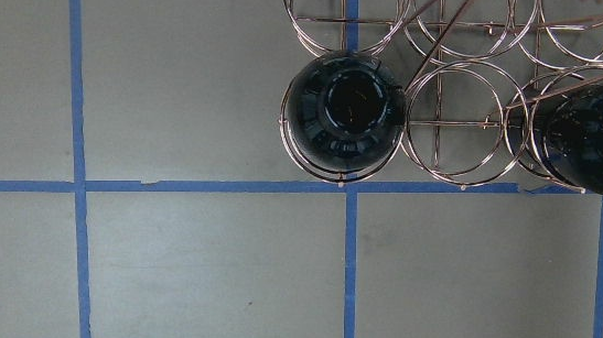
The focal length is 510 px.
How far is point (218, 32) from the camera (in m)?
0.452
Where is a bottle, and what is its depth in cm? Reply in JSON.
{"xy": [344, 97], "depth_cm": 28.4}
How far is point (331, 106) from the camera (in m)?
0.284
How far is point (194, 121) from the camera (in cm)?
45.8
